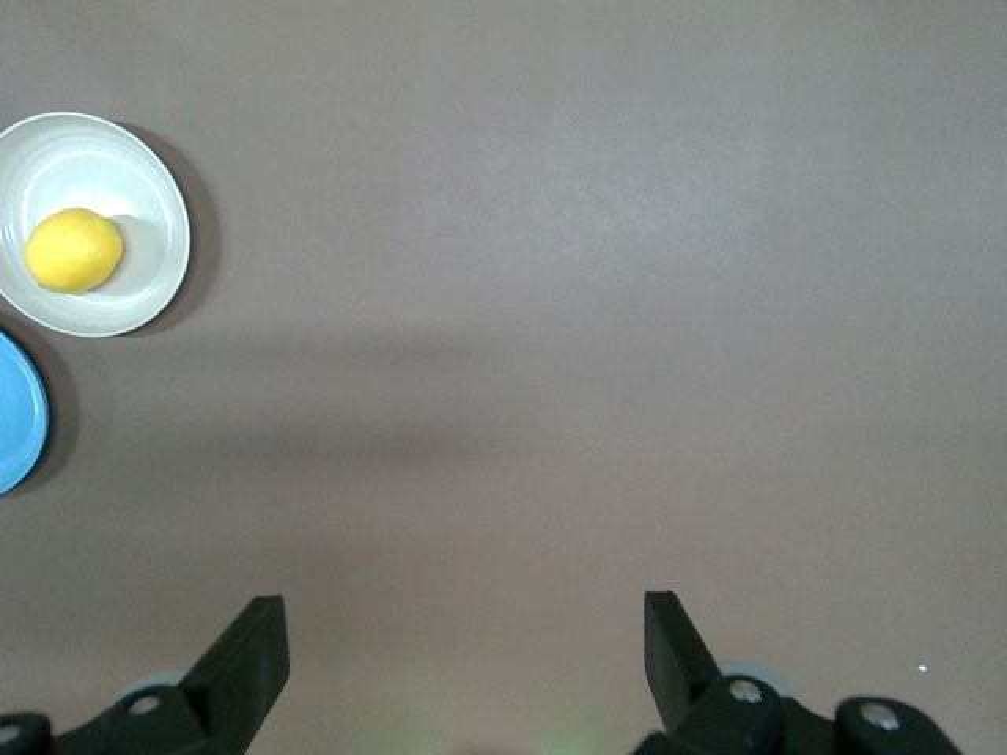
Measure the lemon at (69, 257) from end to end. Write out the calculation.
True size ≈ 7.5 cm
Edge pixels: (54, 289), (92, 212)
Size in the image = √((92 - 54)² + (289 - 212)²) = 86 px
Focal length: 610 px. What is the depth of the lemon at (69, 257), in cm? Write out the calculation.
Distance from the camera = focal length × true size / size in the image = 610 × 7.5 / 86 = 53.2 cm
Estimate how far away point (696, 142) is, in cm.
55.7
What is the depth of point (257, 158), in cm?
56.0
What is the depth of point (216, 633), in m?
0.64
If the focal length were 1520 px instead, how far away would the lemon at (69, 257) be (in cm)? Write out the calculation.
Distance from the camera = focal length × true size / size in the image = 1520 × 7.5 / 86 = 132.6 cm
